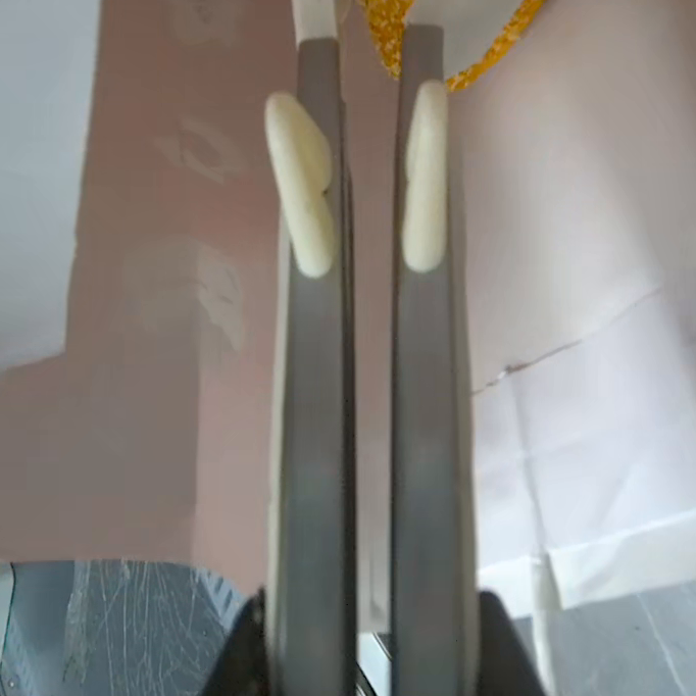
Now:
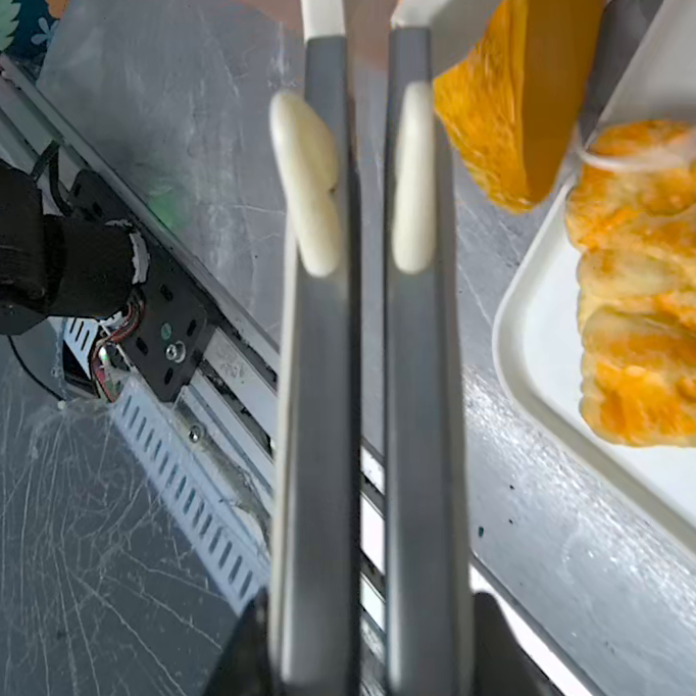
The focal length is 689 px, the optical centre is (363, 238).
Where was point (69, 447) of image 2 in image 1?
[158, 585]
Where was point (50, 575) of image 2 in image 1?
out of view
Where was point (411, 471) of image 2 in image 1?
moved
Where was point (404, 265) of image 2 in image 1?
moved
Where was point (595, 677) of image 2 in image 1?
out of view
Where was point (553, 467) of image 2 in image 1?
out of view
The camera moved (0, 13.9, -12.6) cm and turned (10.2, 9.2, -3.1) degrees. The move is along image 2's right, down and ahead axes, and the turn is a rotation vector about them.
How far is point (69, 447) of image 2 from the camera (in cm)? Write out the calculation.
Same point in image 1: (158, 585)
Lens distortion: small, but non-square pixels can throw off triangulation
Estimated depth ≈ 51.8 cm
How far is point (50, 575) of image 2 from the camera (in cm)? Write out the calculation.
Same point in image 1: out of view, so can't triangulate
Estimated depth ≈ 50.9 cm
